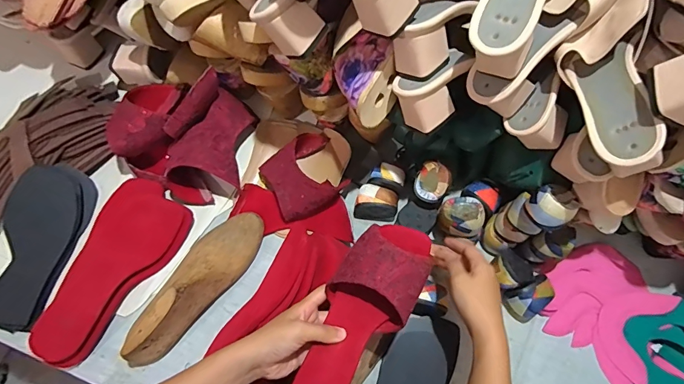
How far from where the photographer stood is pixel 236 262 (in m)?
0.574

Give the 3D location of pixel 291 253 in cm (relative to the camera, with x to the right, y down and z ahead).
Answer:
(-6.8, 8.4, 55.5)

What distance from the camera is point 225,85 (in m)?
0.630

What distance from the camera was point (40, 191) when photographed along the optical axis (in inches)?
23.09

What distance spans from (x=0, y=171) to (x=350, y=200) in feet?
1.654

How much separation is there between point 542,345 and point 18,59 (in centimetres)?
102.7

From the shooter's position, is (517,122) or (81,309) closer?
(517,122)

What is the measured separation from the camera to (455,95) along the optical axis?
0.495 meters

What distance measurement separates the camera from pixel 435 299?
52.6 cm

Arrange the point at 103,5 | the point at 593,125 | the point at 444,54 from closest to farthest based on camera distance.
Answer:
1. the point at 593,125
2. the point at 444,54
3. the point at 103,5

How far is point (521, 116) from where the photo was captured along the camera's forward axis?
1.539 ft

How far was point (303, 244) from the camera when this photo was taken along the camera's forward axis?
536mm

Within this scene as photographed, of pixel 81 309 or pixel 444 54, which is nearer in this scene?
pixel 444 54

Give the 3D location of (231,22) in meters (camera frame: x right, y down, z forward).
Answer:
(-0.140, -0.217, 0.535)

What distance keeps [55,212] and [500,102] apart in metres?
0.598

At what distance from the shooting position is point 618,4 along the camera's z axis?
40.4 centimetres

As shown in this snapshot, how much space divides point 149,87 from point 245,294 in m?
0.351

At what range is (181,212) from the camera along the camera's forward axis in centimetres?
60.4

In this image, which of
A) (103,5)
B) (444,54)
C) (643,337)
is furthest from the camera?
(103,5)

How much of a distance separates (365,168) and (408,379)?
12.19 inches

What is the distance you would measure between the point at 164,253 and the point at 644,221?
0.655 m

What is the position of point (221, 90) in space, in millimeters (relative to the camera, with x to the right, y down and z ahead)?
(-180, -152, 622)

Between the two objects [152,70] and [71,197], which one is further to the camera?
[152,70]
